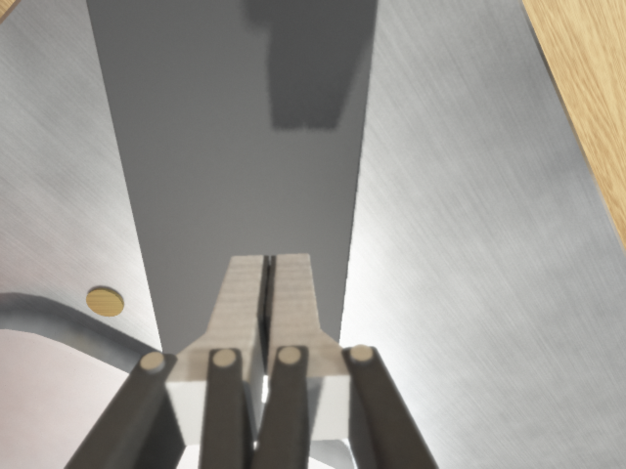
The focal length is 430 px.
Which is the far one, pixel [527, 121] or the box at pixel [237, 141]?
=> pixel [527, 121]
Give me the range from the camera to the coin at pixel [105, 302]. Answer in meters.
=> 0.236 meters
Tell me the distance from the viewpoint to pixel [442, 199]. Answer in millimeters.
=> 202 millimeters
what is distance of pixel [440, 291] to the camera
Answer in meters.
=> 0.234 meters
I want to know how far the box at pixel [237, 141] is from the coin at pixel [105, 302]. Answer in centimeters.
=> 13.8 centimeters
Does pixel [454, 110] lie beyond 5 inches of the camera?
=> yes
